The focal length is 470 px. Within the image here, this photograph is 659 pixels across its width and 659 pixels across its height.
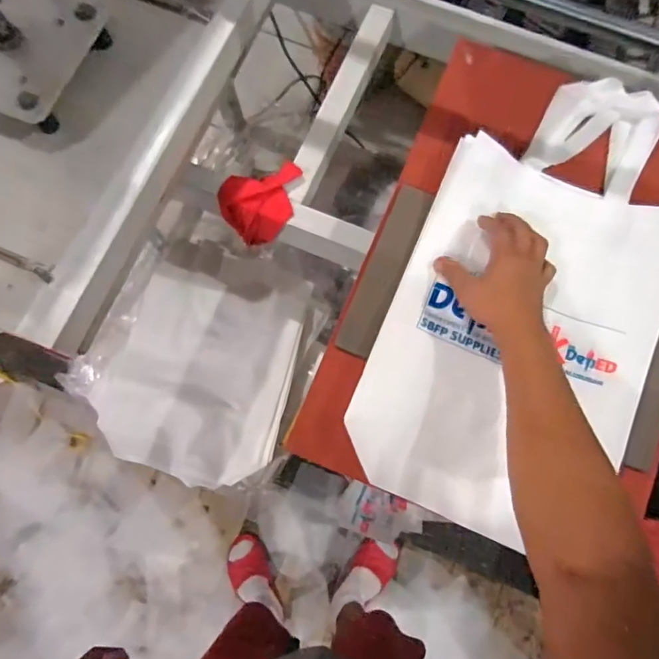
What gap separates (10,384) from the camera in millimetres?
1500

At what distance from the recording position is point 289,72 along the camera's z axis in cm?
131.1

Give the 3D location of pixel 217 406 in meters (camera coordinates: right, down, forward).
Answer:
(-0.204, 0.144, 0.859)

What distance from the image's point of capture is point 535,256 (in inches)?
20.61

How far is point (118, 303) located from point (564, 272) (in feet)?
2.855

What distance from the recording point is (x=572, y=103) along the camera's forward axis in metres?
0.626

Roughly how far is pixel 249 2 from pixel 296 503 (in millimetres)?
1208

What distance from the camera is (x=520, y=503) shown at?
395mm

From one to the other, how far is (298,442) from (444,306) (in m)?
0.236

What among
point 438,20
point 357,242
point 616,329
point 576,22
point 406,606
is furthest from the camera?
point 406,606

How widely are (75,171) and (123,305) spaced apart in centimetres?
51.4

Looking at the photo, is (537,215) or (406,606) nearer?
(537,215)

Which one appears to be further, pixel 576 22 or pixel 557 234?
pixel 576 22

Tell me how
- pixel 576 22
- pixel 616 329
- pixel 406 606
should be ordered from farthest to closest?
1. pixel 406 606
2. pixel 576 22
3. pixel 616 329

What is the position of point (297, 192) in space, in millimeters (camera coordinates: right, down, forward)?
(-46, -204, 721)

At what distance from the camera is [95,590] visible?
1355mm

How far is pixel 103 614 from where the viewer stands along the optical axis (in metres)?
1.334

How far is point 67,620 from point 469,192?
5.174ft

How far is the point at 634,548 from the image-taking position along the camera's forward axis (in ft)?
1.073

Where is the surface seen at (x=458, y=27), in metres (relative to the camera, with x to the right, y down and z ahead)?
(0.230, -0.527, 0.849)

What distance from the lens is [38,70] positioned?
0.577m

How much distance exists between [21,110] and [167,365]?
442 millimetres

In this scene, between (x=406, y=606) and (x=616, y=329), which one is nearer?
(x=616, y=329)
